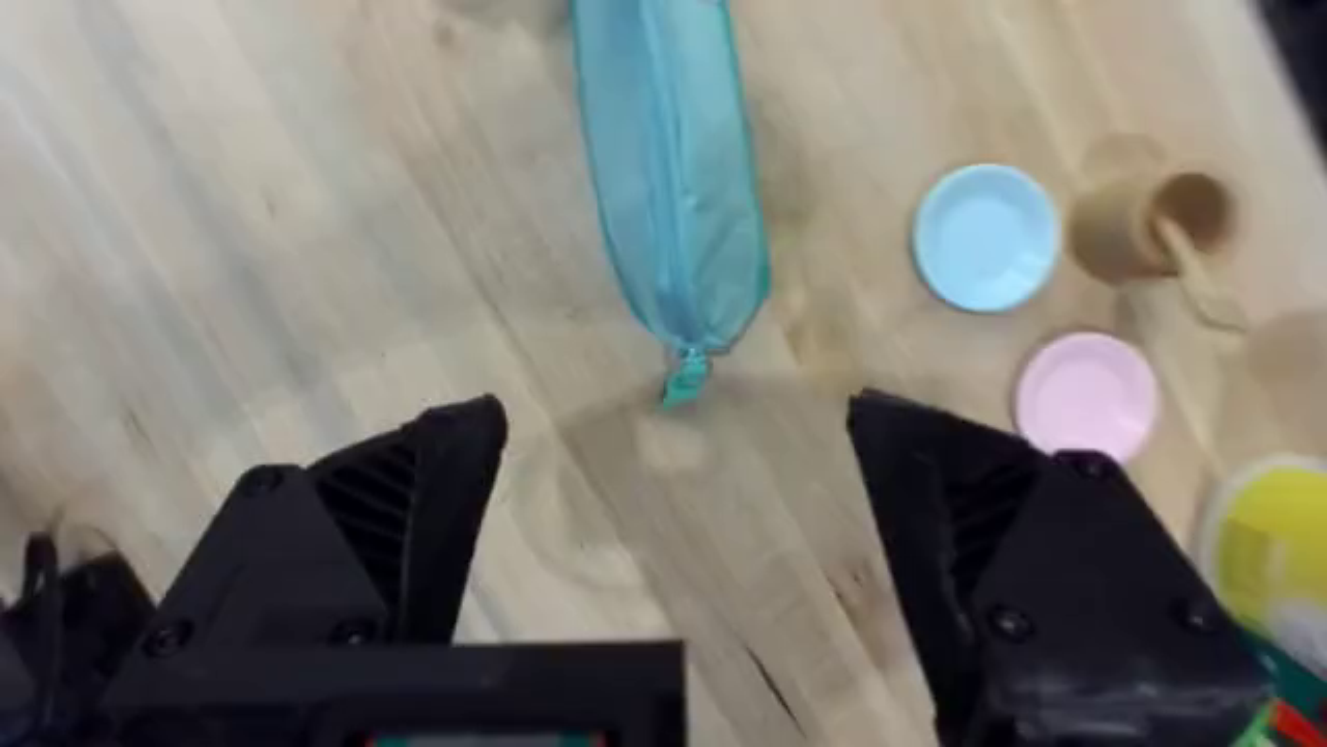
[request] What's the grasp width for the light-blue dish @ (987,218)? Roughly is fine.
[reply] About 0.08 metres
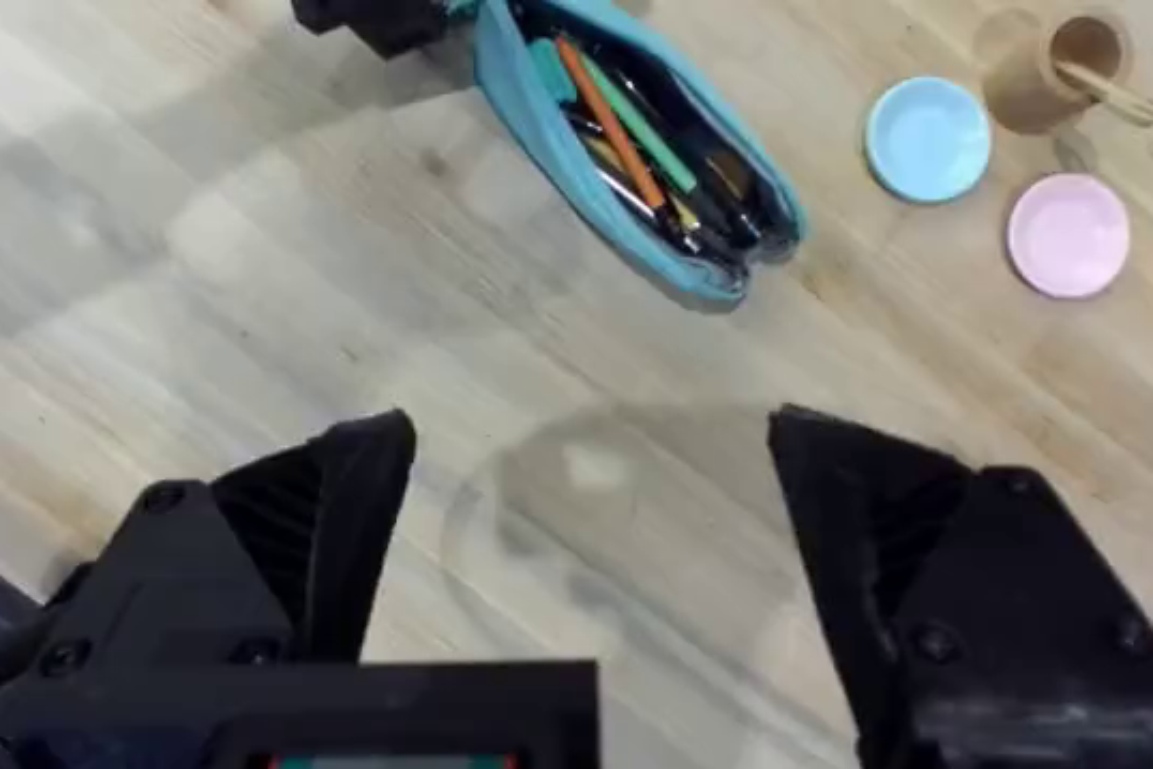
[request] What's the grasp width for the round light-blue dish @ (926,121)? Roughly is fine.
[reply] About 0.08 metres
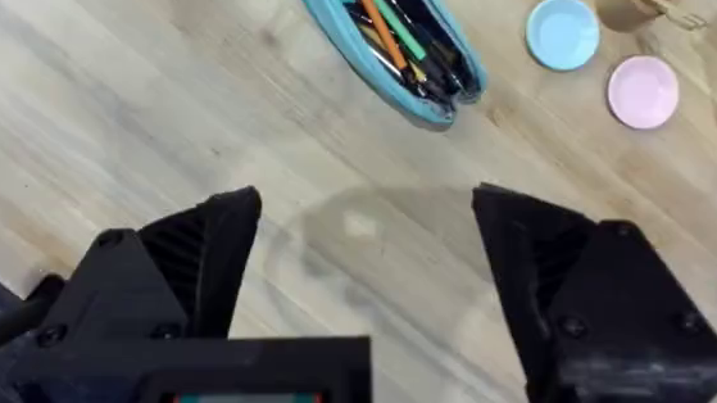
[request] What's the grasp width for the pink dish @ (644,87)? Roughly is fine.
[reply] About 0.08 metres
